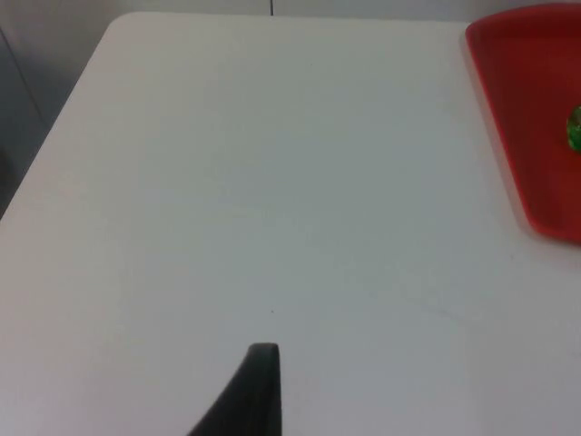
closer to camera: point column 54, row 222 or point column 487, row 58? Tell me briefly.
The nearer one is point column 54, row 222.
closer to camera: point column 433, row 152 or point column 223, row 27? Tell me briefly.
The nearer one is point column 433, row 152.
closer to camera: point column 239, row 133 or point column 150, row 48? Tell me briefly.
The nearer one is point column 239, row 133.
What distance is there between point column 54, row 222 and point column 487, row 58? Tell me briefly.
They're about 20.2 inches apart.
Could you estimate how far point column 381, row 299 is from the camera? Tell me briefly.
Estimated at 17.9 inches.
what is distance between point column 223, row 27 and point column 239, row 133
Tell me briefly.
Around 8.5 inches.
